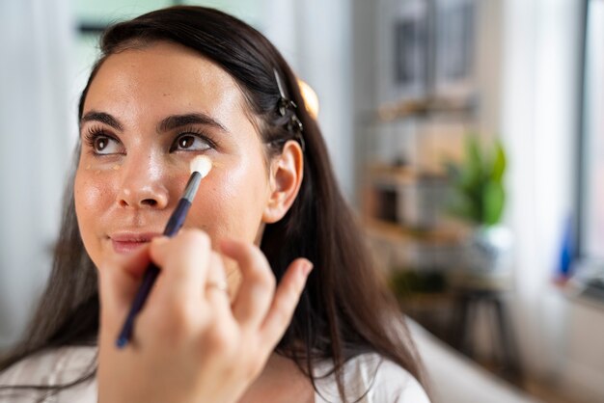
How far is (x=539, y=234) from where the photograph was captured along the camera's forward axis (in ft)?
10.1

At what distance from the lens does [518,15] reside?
309 cm

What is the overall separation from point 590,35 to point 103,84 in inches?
104

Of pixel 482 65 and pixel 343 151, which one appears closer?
pixel 482 65

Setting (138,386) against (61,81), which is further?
(61,81)

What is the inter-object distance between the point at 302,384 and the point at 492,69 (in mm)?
2773

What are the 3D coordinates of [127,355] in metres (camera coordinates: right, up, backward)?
(-0.12, -0.11, -0.46)

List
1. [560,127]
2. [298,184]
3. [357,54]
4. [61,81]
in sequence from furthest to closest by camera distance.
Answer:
1. [357,54]
2. [61,81]
3. [560,127]
4. [298,184]

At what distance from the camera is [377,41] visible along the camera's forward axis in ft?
15.3

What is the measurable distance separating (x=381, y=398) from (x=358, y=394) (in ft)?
0.11

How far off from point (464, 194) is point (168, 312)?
9.04 ft

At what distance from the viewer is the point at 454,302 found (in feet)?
11.9

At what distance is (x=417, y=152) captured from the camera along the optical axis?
4.09 m

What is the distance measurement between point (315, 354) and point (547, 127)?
240 cm

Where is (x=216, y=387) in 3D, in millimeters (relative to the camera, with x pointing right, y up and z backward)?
(-61, -134, -468)

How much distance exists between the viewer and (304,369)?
95 cm

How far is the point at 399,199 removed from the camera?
399 centimetres

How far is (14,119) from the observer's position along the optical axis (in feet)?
12.6

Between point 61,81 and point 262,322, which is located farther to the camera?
point 61,81

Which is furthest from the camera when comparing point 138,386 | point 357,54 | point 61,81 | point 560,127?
point 357,54

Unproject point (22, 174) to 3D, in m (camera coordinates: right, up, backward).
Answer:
(-1.67, 0.16, -3.90)

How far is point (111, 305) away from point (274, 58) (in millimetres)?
528

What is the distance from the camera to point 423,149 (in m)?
4.07
